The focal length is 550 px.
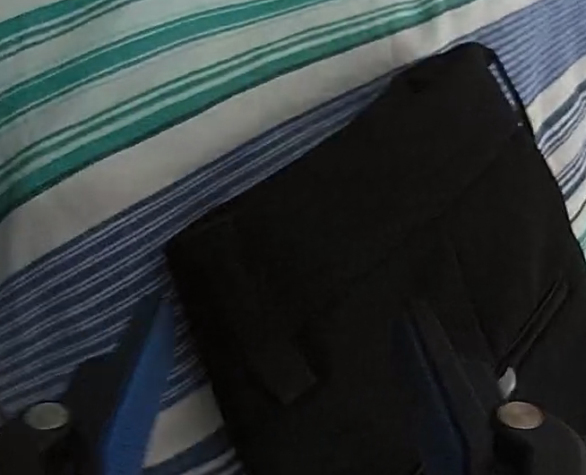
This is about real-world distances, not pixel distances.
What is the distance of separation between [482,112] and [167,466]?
0.163 metres

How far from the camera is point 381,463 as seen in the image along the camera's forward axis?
0.512 ft

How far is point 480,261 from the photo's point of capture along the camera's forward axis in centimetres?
18.0

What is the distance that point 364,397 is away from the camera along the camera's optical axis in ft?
0.521

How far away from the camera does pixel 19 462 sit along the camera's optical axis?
0.222ft

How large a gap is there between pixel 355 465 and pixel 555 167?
246 millimetres

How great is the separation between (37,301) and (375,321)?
100 millimetres

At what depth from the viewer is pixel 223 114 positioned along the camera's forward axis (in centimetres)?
18.0

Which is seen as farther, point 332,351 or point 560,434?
point 332,351

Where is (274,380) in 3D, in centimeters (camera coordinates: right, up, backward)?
(-0.5, -4.1, -15.5)

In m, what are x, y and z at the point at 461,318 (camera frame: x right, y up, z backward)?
(0.055, -0.027, -0.174)

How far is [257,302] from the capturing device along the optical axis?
15.8 centimetres

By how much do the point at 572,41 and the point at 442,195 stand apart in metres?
0.285

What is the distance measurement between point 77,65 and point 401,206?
0.361ft

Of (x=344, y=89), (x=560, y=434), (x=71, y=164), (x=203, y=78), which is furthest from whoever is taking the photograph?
(x=344, y=89)

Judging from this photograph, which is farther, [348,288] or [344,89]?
[344,89]

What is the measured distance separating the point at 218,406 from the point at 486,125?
0.443 ft

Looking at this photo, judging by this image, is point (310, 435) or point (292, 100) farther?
point (292, 100)

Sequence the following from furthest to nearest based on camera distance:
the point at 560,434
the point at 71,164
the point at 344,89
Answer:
1. the point at 344,89
2. the point at 71,164
3. the point at 560,434

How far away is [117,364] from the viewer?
94mm

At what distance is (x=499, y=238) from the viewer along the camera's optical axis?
184 mm

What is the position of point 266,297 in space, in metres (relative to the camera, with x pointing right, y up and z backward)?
(-0.008, -0.017, -0.159)

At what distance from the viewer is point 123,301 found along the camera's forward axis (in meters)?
0.156
